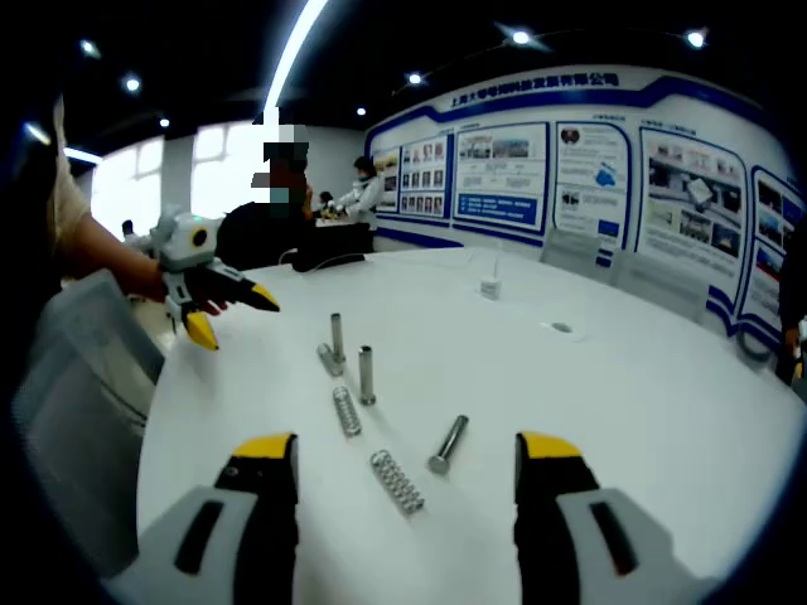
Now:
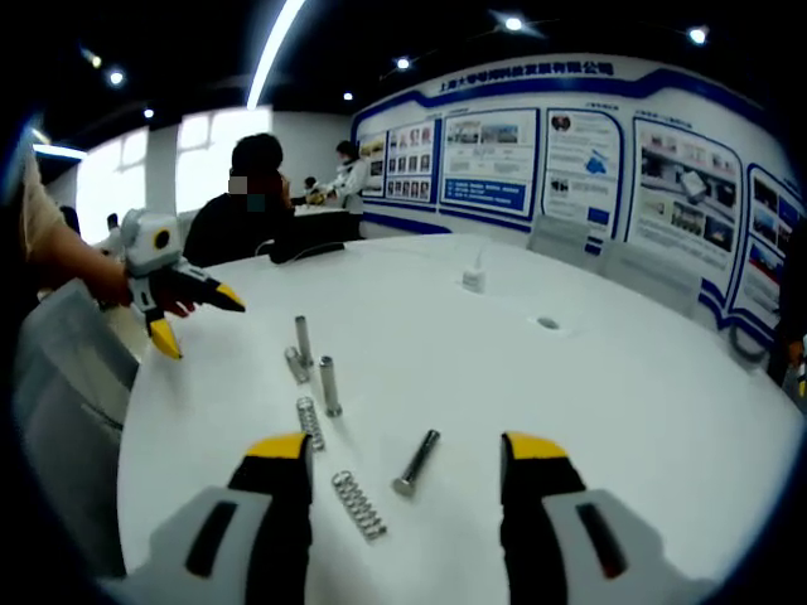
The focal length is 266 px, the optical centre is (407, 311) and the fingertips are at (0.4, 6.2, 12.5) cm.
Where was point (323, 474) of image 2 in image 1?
[359, 455]
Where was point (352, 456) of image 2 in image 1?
[388, 439]
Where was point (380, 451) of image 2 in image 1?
[413, 434]
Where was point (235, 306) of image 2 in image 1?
[269, 306]
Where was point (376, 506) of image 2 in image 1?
[414, 481]
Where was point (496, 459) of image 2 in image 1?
[511, 457]
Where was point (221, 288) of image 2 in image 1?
[256, 288]
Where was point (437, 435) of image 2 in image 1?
[465, 420]
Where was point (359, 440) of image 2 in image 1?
[393, 425]
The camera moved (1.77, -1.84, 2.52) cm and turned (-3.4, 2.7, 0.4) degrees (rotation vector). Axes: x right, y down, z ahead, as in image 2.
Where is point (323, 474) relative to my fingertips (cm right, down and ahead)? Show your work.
Match in image 1: (359, 455)
Lens distortion: too large to triangulate
Depth by eye ≈ 16.1 cm
Right of the camera ≈ -6.2 cm
Down from the camera ≈ 11.9 cm
Offset = (right, down, depth) − fingertips = (-6.2, 11.9, 16.1) − (0.4, 6.2, 12.5) = (-6.6, 5.7, 3.6) cm
Between the fingers? no
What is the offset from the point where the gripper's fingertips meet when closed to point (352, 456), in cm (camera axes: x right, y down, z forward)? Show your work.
Match in image 1: (388, 439)
Lens distortion: too large to triangulate
Depth by eye ≈ 17.9 cm
Right of the camera ≈ -4.3 cm
Down from the camera ≈ 11.2 cm
Offset = (right, down, depth) − fingertips = (-4.3, 11.2, 17.9) − (0.4, 6.2, 12.5) = (-4.7, 5.0, 5.4) cm
Between the fingers? no
